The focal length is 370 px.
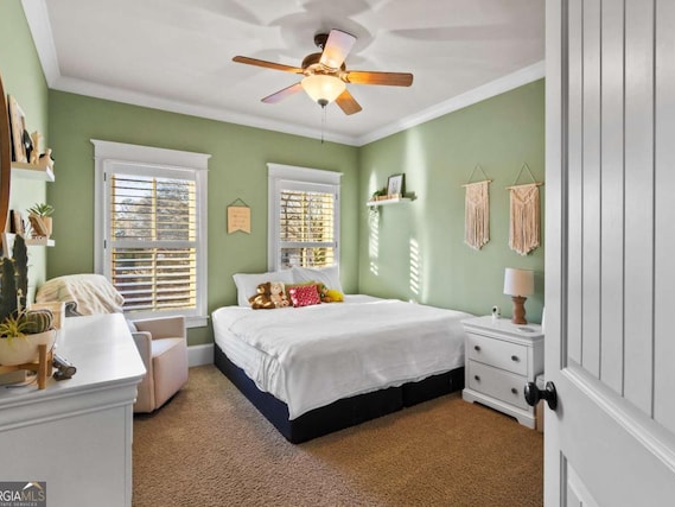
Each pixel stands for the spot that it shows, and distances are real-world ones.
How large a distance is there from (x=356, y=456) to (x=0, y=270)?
1943mm

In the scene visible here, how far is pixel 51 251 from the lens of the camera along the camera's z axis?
3.40 metres

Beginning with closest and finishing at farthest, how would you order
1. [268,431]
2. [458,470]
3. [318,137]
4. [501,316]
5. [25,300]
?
[25,300]
[458,470]
[268,431]
[501,316]
[318,137]

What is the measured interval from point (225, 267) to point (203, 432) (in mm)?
2030

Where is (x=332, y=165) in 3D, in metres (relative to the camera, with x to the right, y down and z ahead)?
(-0.06, -1.18, 5.02)

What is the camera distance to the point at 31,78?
2.51 meters

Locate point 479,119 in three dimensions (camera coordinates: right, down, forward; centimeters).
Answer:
(138, -130, 356)

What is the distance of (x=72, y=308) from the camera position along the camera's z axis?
2.64 m

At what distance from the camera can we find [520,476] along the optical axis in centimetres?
202

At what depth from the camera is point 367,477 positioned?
2.03m

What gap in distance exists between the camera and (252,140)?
4.40 metres

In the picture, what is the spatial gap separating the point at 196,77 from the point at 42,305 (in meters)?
2.32

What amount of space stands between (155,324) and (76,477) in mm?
2376

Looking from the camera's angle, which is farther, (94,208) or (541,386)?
(94,208)

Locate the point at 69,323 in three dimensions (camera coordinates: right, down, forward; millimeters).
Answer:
(-1514, 396, 2165)

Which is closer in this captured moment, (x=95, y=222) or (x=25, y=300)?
(x=25, y=300)

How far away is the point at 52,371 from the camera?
1223 mm

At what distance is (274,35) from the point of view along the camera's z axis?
2.64 metres

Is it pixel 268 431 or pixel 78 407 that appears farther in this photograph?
pixel 268 431

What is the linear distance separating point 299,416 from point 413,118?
338 cm

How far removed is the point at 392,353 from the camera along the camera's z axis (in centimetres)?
275

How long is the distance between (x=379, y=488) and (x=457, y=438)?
75 centimetres

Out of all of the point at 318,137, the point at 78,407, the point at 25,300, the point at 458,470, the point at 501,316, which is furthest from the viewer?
the point at 318,137
